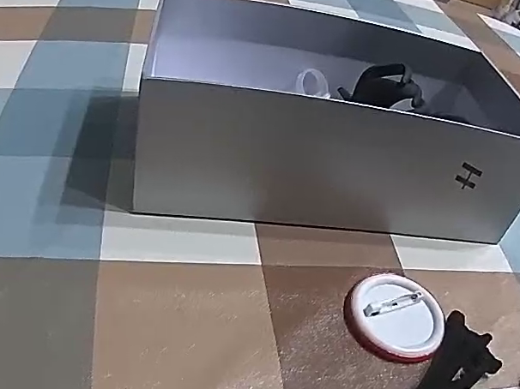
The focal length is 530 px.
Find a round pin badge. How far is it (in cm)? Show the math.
Position in the image: (393, 314)
Edge pixels: (348, 294), (441, 340)
Span in the image = √((441 − 348)² + (340 − 294)²) = 104 px
Physical span ≈ 4.2 cm
Distance from the camera = focal length × physical span / span in the image = 530 × 4.2 / 104 = 21.4 cm
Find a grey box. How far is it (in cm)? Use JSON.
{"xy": [231, 136], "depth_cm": 19.1}
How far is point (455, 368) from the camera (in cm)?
18.8
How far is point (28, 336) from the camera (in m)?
0.164
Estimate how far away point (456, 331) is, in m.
0.201
